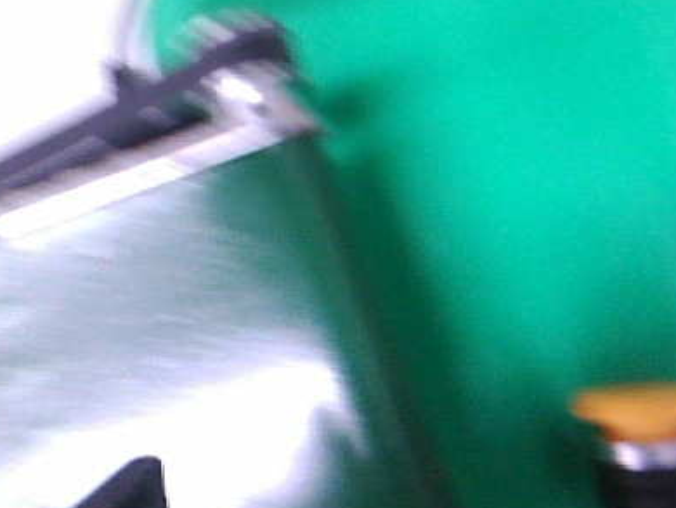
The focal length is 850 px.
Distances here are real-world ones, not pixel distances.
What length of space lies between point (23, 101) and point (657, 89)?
19.7 centimetres

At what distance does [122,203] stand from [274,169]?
35mm

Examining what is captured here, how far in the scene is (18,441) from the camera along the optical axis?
0.644 ft

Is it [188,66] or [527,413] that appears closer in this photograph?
[188,66]

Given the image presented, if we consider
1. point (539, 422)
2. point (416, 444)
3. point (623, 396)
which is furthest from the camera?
point (539, 422)

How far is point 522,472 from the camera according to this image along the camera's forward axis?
9.66 inches

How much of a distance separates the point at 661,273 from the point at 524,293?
0.041m

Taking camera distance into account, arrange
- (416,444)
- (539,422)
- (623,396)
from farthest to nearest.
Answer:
(539,422)
(623,396)
(416,444)

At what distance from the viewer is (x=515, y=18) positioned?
26.1cm

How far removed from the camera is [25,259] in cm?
20.0

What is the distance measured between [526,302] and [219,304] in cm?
10.1

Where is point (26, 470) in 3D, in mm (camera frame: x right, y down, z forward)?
(-68, 48, 196)

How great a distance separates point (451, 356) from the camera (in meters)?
0.252

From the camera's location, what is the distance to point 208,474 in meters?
0.191

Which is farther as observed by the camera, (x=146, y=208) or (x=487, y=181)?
(x=487, y=181)

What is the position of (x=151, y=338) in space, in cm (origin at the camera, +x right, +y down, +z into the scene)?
(-4.1, 1.9, 19.5)

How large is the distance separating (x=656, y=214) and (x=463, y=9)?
0.086 m

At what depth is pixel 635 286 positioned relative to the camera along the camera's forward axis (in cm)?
24.8

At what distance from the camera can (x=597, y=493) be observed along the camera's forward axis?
242mm

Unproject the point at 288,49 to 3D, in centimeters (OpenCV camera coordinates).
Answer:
(-1.1, -4.7, 20.1)

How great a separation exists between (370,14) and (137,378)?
13.4 centimetres

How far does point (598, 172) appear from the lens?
0.254 metres

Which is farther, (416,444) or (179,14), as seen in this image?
(179,14)
